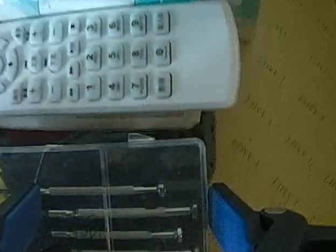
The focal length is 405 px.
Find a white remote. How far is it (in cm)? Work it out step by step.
Location: (69, 64)
Opposite edges: (66, 13), (72, 115)
Size in pixels = √((72 − 66)² + (115 − 13)²) = 102 px
Real size ≈ 4.7 cm
Depth = focal length × real size / size in pixels = 405 × 4.7 / 102 = 18.7 cm
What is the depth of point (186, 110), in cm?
16.7
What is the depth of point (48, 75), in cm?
18.2
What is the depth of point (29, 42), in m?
0.187
